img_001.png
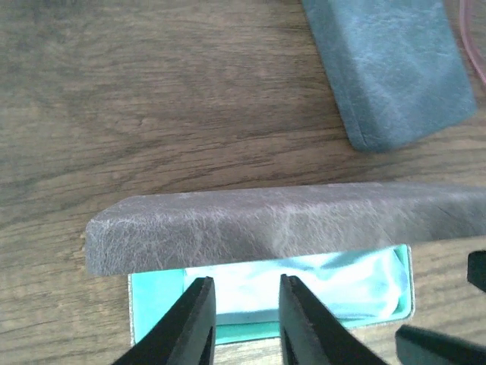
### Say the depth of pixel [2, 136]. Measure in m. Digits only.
0.157

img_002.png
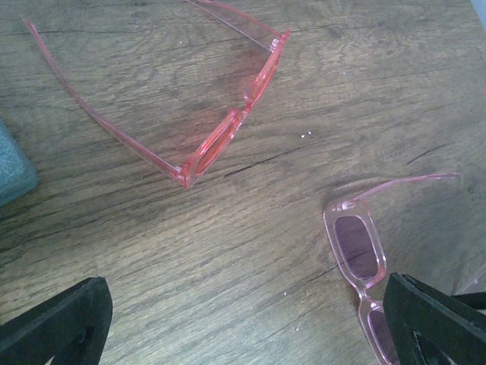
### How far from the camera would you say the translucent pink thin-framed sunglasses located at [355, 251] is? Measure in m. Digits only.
0.257

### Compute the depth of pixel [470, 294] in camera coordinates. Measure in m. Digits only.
0.229

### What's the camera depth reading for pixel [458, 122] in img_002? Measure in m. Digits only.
0.340

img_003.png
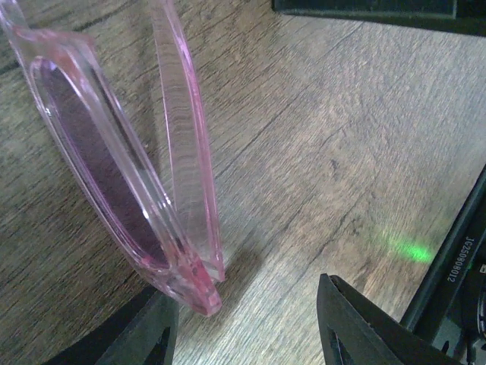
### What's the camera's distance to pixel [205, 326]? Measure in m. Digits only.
0.106

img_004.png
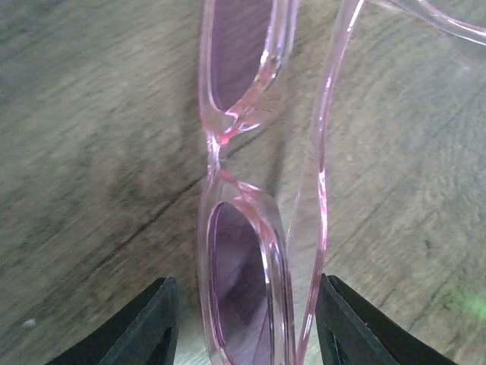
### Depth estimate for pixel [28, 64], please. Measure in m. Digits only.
0.083

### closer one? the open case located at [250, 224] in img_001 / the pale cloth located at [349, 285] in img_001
open case

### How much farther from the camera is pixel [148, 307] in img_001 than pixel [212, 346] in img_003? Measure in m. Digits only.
0.050

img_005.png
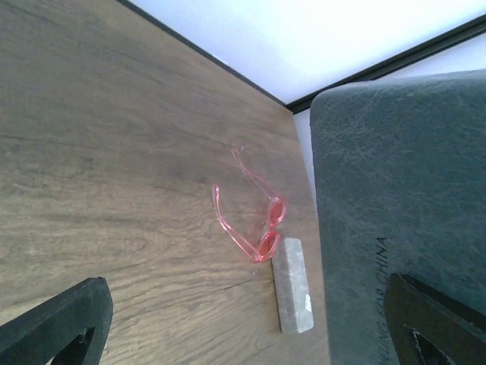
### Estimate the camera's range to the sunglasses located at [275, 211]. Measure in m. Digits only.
0.562

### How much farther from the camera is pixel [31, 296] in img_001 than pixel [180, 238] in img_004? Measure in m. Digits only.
0.058

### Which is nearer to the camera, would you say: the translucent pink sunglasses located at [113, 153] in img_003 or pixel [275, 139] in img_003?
translucent pink sunglasses located at [113, 153] in img_003

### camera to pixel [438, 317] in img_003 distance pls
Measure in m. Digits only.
0.168

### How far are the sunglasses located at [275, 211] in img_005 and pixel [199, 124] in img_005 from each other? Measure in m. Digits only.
0.214

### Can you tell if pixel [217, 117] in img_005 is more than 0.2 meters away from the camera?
yes

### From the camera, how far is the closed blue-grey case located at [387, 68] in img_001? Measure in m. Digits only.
0.161

